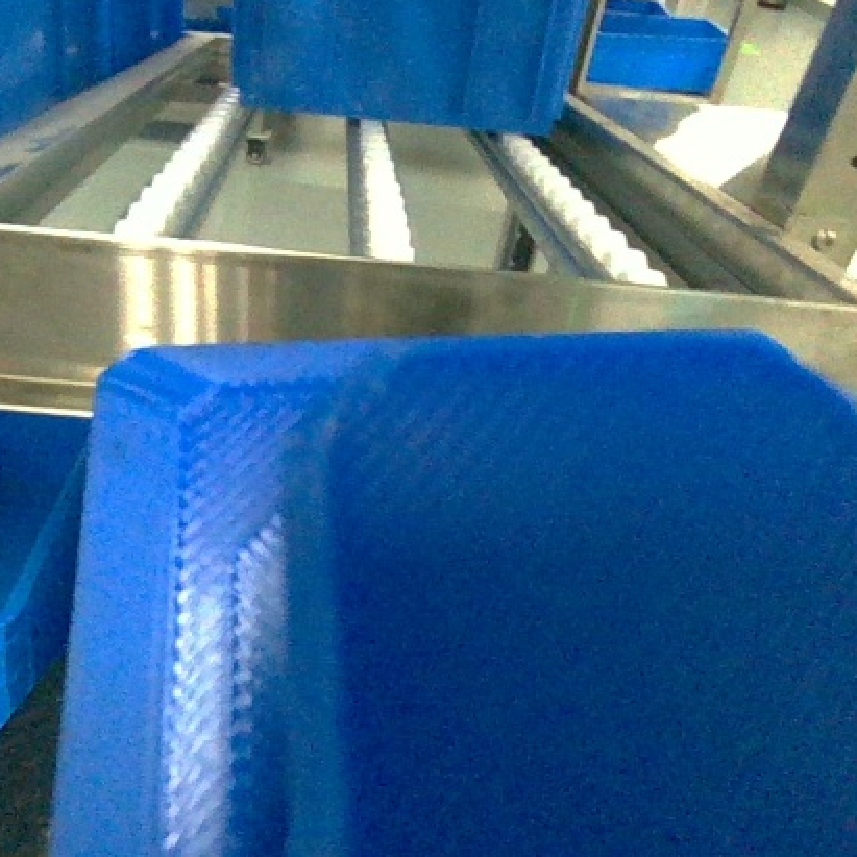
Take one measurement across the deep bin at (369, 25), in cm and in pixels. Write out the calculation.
True size: about 32.4 cm
Edges: (235, 15), (579, 41)
Apparent size = sqrt((579 - 235)^2 + (41 - 15)^2) = 345 px
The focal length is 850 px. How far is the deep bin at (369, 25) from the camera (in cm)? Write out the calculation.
Depth = focal length * true size / apparent size = 850 * 32.4 / 345 = 79.8 cm
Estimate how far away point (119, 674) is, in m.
0.065
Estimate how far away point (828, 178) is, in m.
0.482
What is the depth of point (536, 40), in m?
0.784
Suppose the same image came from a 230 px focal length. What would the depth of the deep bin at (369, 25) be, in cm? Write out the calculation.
Depth = focal length * true size / apparent size = 230 * 32.4 / 345 = 21.6 cm
